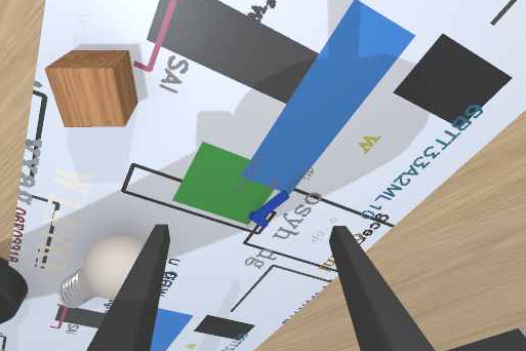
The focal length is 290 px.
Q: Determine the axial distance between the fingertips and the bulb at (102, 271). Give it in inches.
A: Around 1.0 inches.
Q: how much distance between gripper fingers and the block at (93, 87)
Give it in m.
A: Around 0.100 meters.
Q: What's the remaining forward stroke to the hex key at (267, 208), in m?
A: Around 0.063 meters.
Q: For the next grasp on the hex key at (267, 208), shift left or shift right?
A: Right.
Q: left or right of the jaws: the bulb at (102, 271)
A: Left.
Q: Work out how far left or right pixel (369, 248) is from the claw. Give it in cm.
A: Right 11.5 centimeters.
